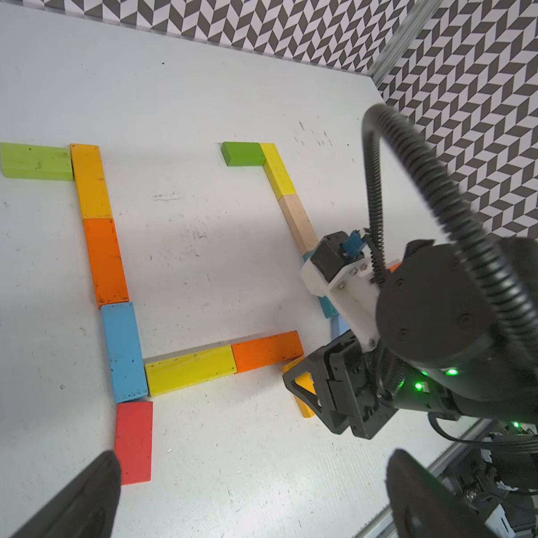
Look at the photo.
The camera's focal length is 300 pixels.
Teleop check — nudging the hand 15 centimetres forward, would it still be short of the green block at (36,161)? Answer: yep
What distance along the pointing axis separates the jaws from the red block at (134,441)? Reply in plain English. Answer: The red block at (134,441): 11.3 centimetres.
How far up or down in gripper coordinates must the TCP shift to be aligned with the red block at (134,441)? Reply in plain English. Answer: The gripper should go 14.2 centimetres down.
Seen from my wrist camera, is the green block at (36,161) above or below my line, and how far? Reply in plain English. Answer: Move 5.5 centimetres up.
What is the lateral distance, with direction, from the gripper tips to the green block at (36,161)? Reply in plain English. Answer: From here, 20.9 centimetres to the left.
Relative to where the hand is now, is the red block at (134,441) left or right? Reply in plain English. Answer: The answer is left.
